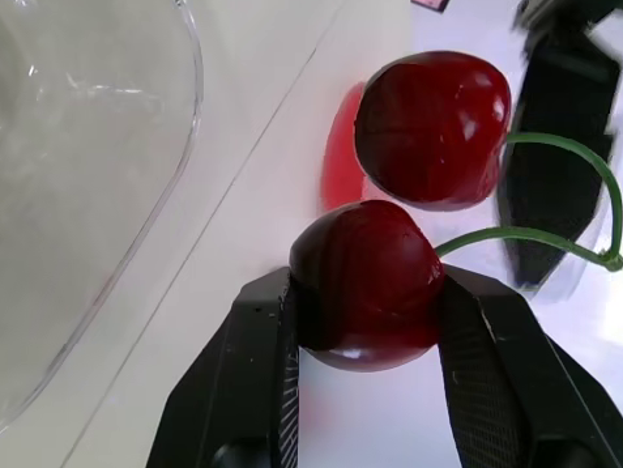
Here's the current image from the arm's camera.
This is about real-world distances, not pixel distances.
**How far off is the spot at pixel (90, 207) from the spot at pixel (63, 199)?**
Close to 1.6cm.

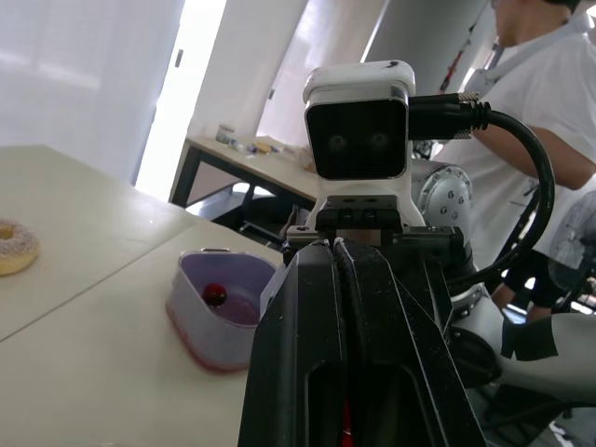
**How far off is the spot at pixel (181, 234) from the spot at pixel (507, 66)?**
Close to 89.4cm.

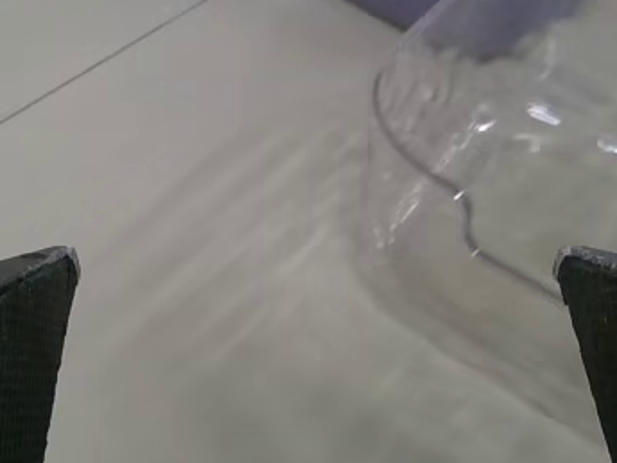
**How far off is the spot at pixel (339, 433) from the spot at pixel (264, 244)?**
Close to 7.6cm.

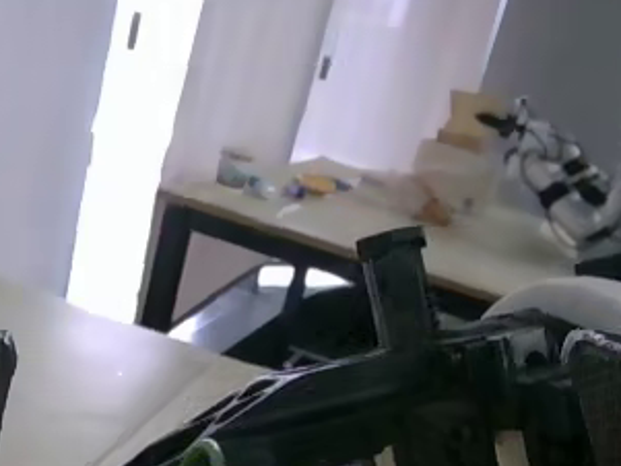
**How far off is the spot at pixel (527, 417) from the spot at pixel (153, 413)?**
Close to 53.0cm.

